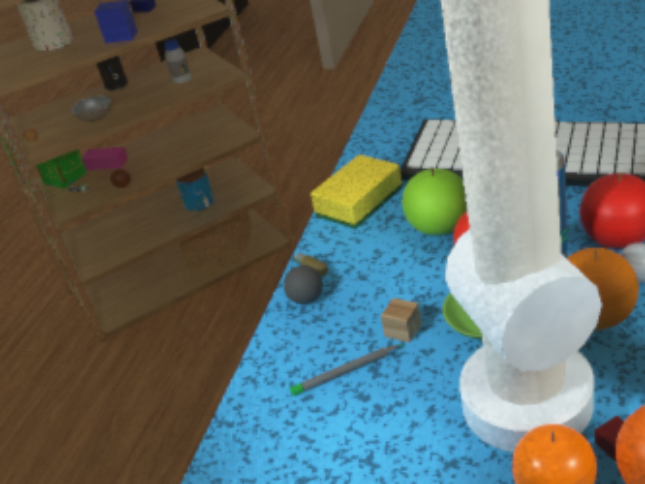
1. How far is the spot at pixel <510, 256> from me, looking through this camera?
~59.6 cm.
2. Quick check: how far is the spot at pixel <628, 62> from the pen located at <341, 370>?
~68.7 cm.
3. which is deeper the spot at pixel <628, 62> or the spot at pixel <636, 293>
The spot at pixel <628, 62>.
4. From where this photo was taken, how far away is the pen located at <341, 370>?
~79.6 cm.
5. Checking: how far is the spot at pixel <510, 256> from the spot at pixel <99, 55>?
~142.1 cm.
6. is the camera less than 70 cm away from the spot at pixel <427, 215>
No.
